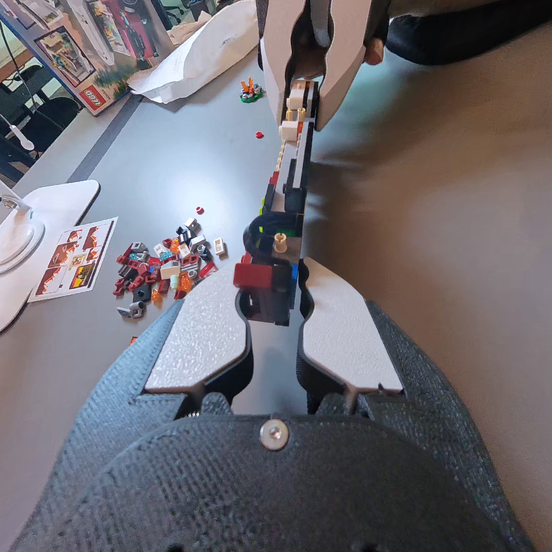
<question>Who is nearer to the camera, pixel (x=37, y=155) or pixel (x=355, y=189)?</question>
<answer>pixel (x=355, y=189)</answer>
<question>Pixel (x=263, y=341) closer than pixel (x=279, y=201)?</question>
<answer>no</answer>
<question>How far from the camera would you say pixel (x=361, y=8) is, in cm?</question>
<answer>roughly 15.3 cm</answer>
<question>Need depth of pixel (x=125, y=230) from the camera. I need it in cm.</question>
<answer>roughly 26.3 cm</answer>
